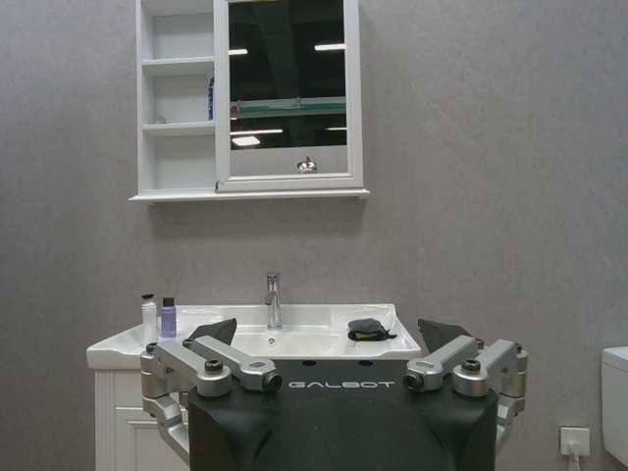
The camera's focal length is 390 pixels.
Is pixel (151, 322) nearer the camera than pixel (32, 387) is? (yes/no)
Yes
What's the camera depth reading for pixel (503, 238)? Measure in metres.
1.3 m
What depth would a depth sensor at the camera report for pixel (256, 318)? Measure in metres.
1.3 m
